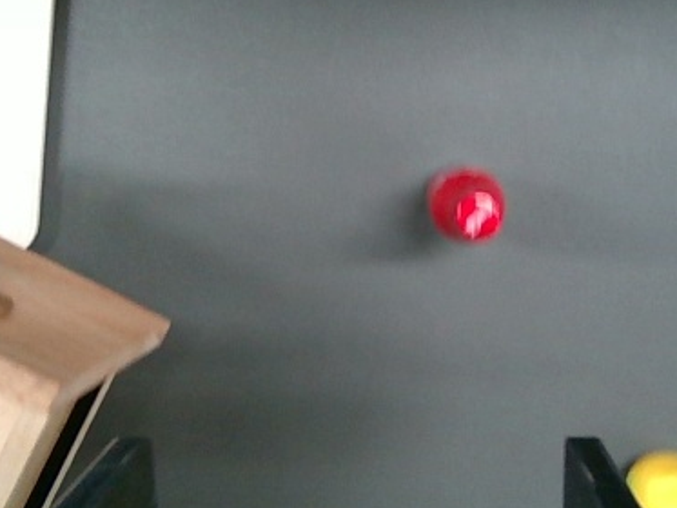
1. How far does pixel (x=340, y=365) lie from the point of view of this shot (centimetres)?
62.3 cm.
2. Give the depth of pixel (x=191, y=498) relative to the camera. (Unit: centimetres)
64.9 cm.
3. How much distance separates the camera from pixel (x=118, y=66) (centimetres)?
60.2 cm.
